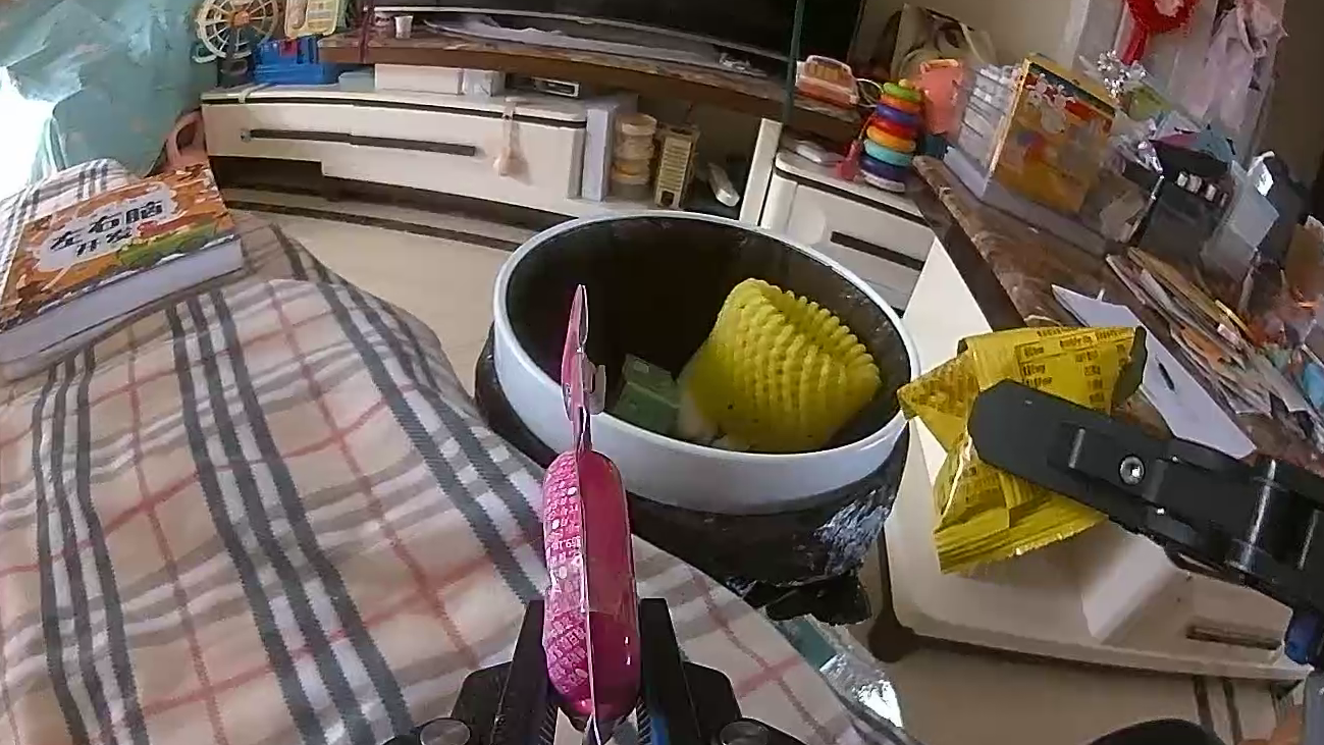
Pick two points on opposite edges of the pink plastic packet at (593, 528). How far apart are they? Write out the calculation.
Real size ≈ 1.3 cm
Edge pixels: (544, 531), (628, 526)
Apparent size = √((628 − 544)² + (531 − 526)²) = 84 px
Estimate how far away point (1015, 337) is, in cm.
11.4
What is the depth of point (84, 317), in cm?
24.9
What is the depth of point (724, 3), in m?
1.079
